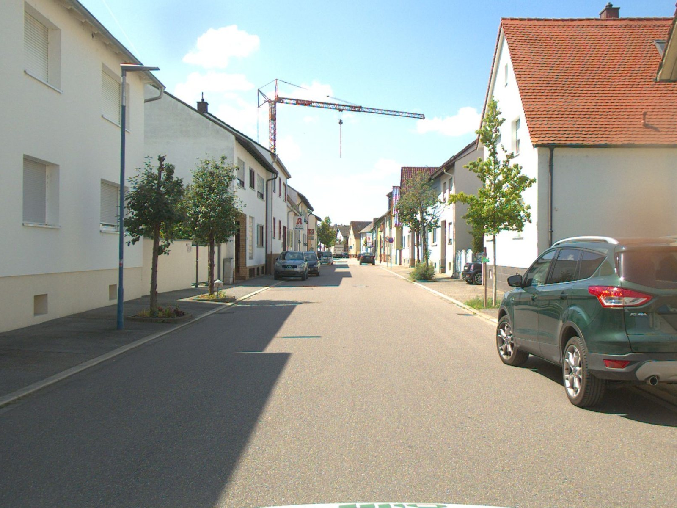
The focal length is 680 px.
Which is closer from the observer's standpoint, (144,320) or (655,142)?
(144,320)

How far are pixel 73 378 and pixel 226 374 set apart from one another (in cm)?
190

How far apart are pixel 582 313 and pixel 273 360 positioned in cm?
461

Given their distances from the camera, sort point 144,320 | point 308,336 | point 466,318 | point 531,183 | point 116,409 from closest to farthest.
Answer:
point 116,409
point 308,336
point 144,320
point 466,318
point 531,183

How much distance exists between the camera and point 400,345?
11.7 meters

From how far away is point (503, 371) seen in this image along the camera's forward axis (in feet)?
29.7

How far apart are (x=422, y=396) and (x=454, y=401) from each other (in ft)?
1.25

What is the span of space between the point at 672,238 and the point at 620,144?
15333 millimetres

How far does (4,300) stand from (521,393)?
9.37 metres

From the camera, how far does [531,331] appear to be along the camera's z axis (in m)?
8.66

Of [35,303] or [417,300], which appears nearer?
[35,303]

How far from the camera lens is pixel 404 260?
251 ft

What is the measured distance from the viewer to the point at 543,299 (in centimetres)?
841

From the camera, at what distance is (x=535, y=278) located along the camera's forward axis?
29.6ft

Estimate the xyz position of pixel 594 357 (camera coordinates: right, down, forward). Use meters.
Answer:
(2.46, 0.95, 6.51)

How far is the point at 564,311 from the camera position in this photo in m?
7.32

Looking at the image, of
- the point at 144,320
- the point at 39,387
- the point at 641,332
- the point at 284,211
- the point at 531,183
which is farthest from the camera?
the point at 284,211

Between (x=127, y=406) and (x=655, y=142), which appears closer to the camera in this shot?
(x=127, y=406)

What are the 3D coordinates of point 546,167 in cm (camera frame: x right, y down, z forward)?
(659, -260, 2149)

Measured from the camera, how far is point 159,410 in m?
6.87

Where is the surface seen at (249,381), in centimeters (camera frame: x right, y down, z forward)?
(-108, 147, 830)

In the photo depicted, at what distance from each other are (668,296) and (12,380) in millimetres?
7206

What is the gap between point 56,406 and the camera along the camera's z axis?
7.14 m
